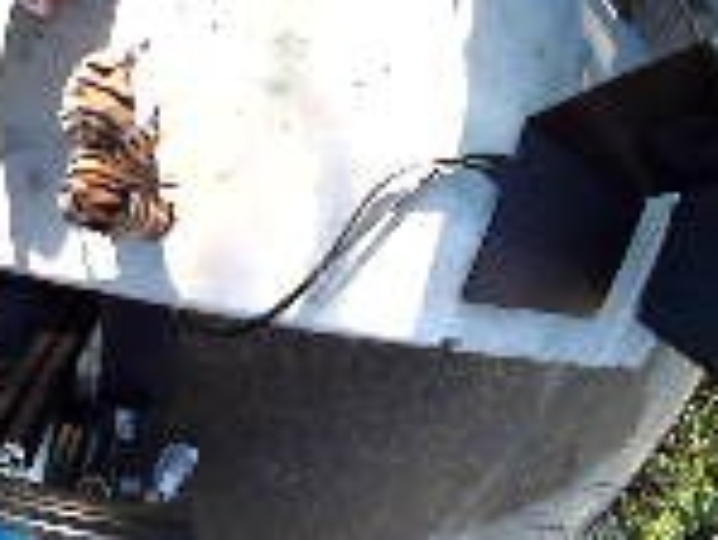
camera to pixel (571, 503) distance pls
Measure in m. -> 2.468 m.
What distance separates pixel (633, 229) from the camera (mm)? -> 560 mm.
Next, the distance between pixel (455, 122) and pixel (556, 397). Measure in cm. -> 170.9 cm.
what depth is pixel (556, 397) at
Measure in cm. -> 162.8 cm.
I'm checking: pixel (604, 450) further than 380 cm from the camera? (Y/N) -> N.
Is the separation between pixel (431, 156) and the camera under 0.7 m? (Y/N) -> Y.
